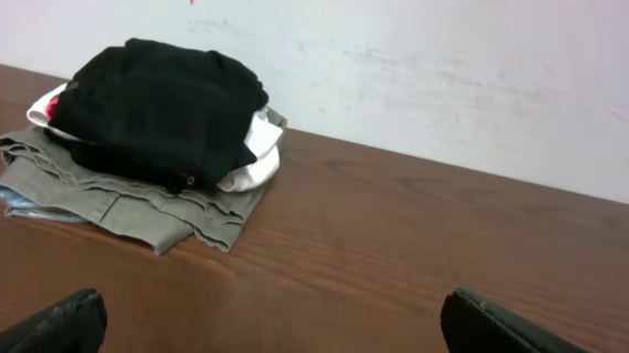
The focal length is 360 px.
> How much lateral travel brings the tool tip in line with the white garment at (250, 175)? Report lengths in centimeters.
Roughly 2.8 cm left.
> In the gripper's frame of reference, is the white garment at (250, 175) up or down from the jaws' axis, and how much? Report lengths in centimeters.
Go 8.9 cm down.
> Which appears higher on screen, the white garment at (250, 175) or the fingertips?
In the camera image, the white garment at (250, 175) appears higher than the fingertips.
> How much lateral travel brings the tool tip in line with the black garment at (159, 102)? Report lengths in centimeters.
Roughly 9.9 cm left.
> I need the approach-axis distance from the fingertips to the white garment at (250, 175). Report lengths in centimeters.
Approx. 26.7 cm.
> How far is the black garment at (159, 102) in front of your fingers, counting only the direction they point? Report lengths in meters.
0.229 m forward.
